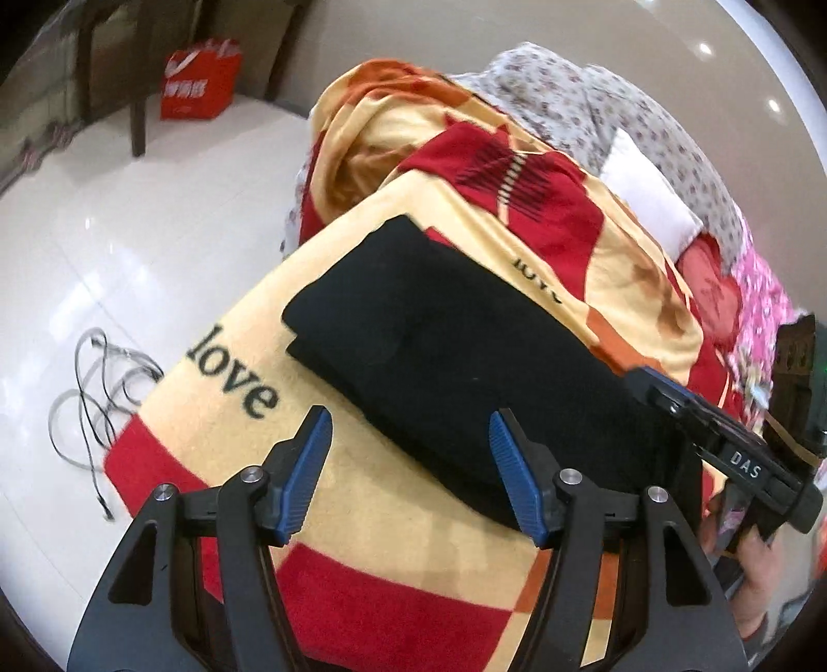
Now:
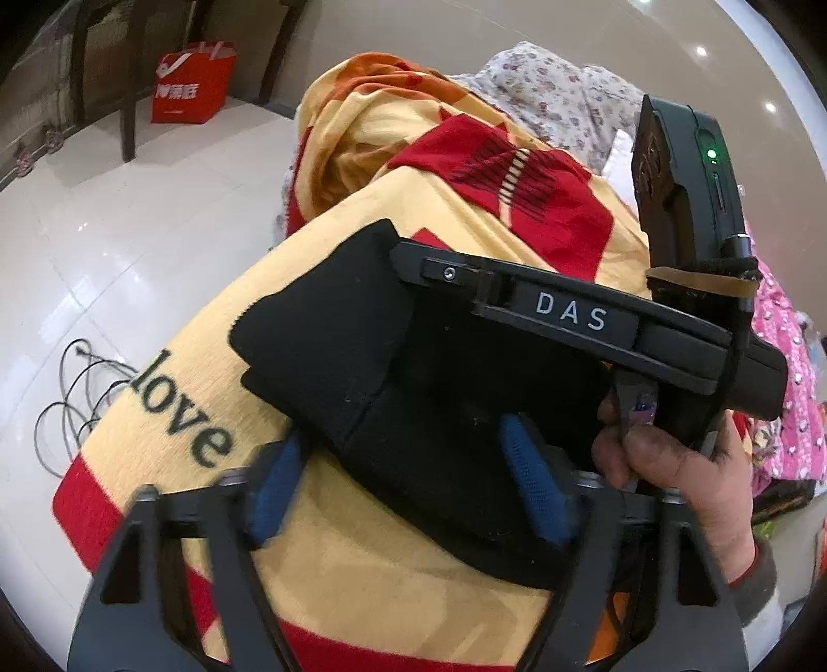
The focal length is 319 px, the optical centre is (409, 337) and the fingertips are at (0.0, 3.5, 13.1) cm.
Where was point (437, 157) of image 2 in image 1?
[442, 162]
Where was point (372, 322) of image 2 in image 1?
[392, 301]
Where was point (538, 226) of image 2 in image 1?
[533, 224]
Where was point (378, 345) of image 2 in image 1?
[396, 323]
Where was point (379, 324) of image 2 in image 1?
[397, 303]
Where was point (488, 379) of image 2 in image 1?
[483, 350]
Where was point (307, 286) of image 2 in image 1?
[340, 272]
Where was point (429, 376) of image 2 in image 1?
[438, 348]
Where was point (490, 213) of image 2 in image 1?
[489, 213]
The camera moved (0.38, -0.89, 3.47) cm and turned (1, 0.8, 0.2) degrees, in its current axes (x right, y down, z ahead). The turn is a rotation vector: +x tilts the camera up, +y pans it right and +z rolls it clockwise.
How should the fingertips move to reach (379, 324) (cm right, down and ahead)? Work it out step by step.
Match in image 1: (397, 303)
Lens distortion: small
Corrected for the turn = (397, 303) rotated by (-1, -0.8, -0.2) degrees = (392, 309)
Disparity in y = 309 - 324 = -15 px
Pixels from centre = 309 - 337 = -28 px
Depth = (focal length × move down - pixels from centre × move ahead) / disparity = (319 × (-0.89) - (-28) × 3.47) / (-15) = (-283.91 - (-97.16)) / (-15) = -186.75 / (-15) = 12.4 cm
Right of the camera = (x - centre x) × depth / focal length = (379 - 409) × 12.4 / 319 = -1.2 cm
Down from the camera = (y - centre y) × depth / focal length = (324 - 337) × 12.4 / 319 = -0.5 cm
From the fingertips = (right, down, depth) - fingertips = (-1.2, -0.5, 12.4) - (0.0, 3.5, 13.1) = (-1.2, -4.0, -0.7) cm
Between the fingers? no
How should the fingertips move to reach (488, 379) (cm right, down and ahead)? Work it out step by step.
Match in image 1: (483, 350)
Lens distortion: small
Corrected for the turn = (483, 350) rotated by (-1, -0.8, -0.2) degrees = (478, 355)
Disparity in y = 355 - 379 = -24 px
Pixels from centre = 355 - 337 = 18 px
Depth = (focal length × move down - pixels from centre × move ahead) / disparity = (319 × (-0.89) - 18 × 3.47) / (-24) = (-283.91 - 62.46) / (-24) = -346.37 / (-24) = 14.4 cm
Right of the camera = (x - centre x) × depth / focal length = (488 - 409) × 14.4 / 319 = 3.6 cm
Down from the camera = (y - centre y) × depth / focal length = (379 - 337) × 14.4 / 319 = 1.9 cm
From the fingertips = (right, down, depth) - fingertips = (3.6, 1.9, 14.4) - (0.0, 3.5, 13.1) = (3.6, -1.6, 1.3) cm
Between the fingers? no
